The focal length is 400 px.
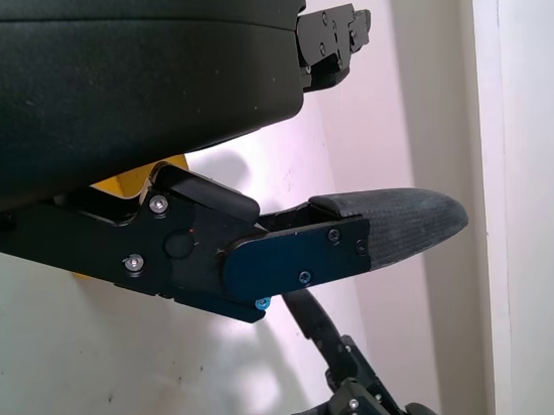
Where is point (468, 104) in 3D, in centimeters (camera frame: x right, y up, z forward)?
(30.9, 16.7, 63.6)

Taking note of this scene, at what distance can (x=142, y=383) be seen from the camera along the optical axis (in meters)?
0.236

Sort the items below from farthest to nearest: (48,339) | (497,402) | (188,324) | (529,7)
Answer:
(497,402), (529,7), (188,324), (48,339)

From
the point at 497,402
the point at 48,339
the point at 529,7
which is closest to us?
the point at 48,339

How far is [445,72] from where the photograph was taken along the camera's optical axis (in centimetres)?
62.3

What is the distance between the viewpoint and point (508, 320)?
771 millimetres

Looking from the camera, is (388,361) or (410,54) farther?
(388,361)

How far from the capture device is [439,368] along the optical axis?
86.2cm

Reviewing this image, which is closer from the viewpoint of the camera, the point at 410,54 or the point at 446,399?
the point at 410,54

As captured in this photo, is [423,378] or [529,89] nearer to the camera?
[529,89]

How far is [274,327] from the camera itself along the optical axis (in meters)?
0.417

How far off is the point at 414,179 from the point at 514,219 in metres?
0.184

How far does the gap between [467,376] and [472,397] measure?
6.4 cm

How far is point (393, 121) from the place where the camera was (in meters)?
0.668

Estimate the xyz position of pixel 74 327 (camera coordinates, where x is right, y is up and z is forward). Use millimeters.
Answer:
(-102, -61, 197)

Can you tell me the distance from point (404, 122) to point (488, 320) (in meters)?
0.431

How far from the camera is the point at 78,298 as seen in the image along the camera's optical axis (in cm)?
20.1

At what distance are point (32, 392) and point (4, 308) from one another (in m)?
0.040

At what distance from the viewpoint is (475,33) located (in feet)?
1.866

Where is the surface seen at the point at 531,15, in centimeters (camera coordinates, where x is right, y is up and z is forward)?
(36.6, 27.6, 56.5)

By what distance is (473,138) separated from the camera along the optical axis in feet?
2.129

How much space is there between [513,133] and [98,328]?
66.2cm

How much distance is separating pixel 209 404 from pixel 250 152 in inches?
9.29
